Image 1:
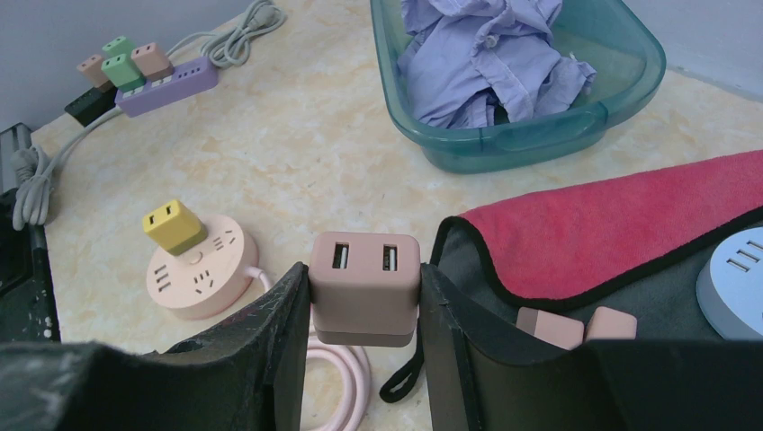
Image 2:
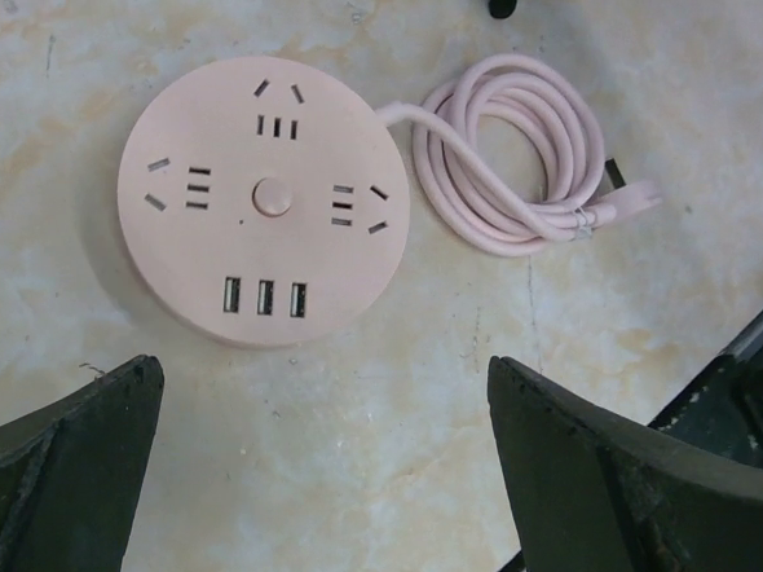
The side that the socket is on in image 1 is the left.
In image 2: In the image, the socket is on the left.
